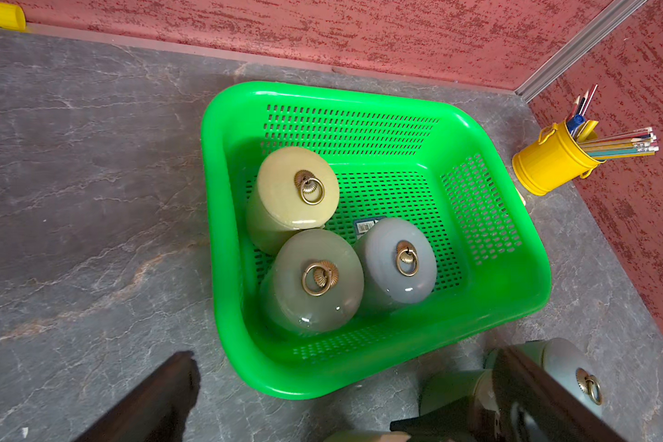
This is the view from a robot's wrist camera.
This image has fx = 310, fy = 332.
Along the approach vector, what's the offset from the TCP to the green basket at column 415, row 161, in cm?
Roughly 39.7 centimeters.
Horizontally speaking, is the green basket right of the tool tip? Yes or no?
Yes.
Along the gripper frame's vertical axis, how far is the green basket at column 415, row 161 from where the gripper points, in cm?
Down: 9.9 centimeters.
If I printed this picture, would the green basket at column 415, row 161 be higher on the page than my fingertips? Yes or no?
Yes.
